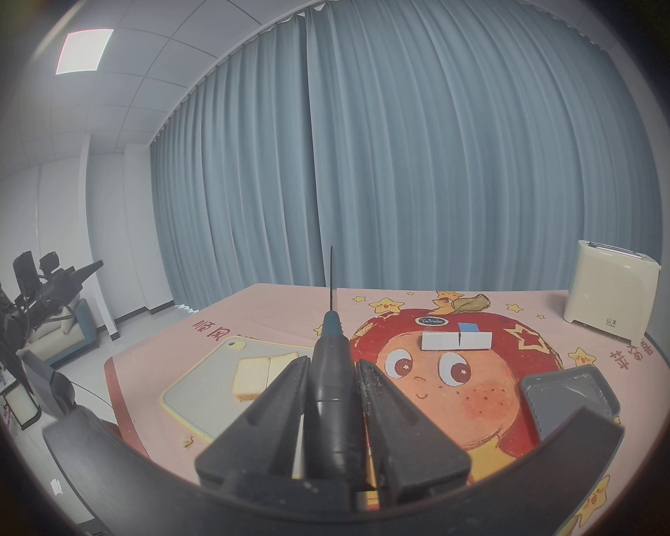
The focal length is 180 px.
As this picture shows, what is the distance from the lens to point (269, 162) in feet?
3.565

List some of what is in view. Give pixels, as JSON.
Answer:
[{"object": "dark grey square plate", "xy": [568, 394]}, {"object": "knife", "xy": [331, 328]}]

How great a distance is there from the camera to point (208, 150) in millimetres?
1281

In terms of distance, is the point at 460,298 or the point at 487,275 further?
the point at 487,275

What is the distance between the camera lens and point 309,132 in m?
0.932

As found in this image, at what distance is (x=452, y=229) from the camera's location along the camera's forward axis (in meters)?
0.808

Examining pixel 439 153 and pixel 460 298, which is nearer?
pixel 460 298

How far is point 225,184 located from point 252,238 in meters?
0.534

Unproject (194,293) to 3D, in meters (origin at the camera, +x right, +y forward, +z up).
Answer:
(-1.842, 2.010, -0.333)

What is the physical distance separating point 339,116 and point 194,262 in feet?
6.881

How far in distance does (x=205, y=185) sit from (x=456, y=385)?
6.789 feet

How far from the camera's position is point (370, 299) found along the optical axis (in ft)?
1.540

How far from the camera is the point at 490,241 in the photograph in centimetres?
75.3

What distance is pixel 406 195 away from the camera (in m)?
0.860

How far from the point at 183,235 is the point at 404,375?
8.331 feet

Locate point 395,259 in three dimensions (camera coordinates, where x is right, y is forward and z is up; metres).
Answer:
(0.330, 0.961, 0.048)

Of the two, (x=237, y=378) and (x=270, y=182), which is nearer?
(x=237, y=378)

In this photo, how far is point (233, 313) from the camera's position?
456 mm
